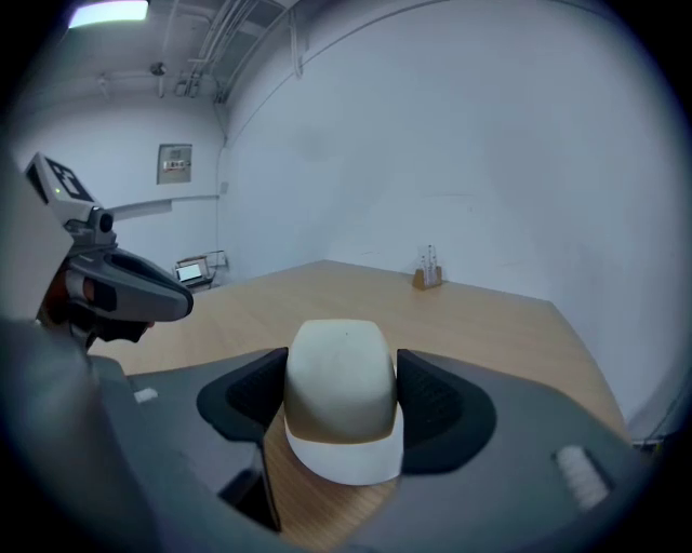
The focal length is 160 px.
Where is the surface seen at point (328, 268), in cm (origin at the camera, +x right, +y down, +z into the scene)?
(-7.4, -2.3, 69.9)

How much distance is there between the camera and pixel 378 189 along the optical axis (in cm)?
59.3

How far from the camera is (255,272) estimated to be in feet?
4.765

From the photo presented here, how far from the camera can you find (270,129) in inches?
36.39

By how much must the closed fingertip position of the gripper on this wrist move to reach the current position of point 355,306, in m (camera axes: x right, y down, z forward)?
(0.030, 0.024, 0.276)

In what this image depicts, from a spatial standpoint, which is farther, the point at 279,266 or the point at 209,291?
the point at 279,266

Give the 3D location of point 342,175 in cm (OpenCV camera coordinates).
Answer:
(-1.4, -44.6, 67.6)

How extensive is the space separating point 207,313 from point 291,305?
0.743ft

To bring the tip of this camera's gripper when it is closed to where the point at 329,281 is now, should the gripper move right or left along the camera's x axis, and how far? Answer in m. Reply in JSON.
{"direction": "left", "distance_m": 0.047}

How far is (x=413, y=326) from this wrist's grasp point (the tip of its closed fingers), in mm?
239

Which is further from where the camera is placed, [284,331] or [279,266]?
[279,266]

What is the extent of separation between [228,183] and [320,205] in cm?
165.2

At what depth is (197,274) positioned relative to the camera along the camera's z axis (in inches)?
61.44

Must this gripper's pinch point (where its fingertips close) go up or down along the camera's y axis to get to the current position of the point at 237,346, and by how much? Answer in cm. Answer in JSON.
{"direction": "down", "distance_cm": 7.5}

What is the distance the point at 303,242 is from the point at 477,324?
897mm

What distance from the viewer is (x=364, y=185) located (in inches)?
24.59

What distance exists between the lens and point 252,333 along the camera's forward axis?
0.925 feet

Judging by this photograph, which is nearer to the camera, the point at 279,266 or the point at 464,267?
the point at 464,267

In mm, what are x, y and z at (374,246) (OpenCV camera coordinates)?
(122, -113, 671)

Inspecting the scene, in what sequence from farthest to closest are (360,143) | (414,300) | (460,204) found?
(360,143)
(460,204)
(414,300)

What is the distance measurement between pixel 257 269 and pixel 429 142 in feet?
5.016

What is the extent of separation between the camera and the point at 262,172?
3.540ft

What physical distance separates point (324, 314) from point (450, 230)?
1.542ft

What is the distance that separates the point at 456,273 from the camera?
49.0cm

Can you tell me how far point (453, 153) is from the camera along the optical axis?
397mm

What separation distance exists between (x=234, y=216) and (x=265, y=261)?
0.846 m

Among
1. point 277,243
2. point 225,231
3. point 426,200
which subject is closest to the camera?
point 426,200
